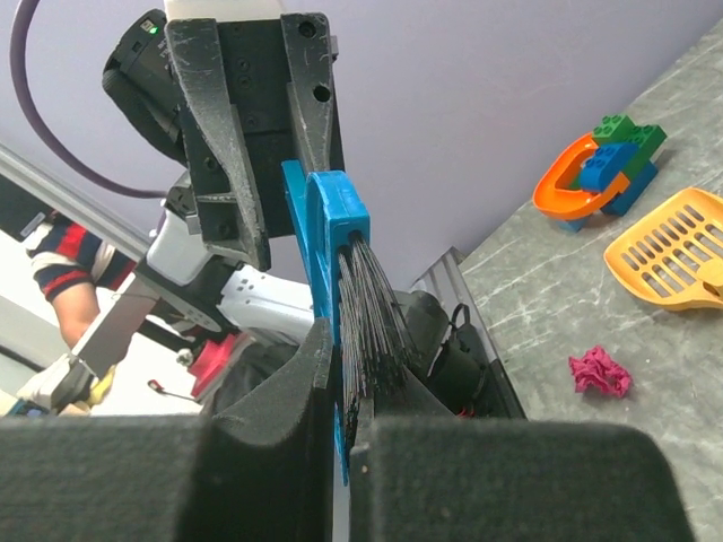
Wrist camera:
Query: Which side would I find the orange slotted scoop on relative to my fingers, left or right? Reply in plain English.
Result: Right, judging by the image.
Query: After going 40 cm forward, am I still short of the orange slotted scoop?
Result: no
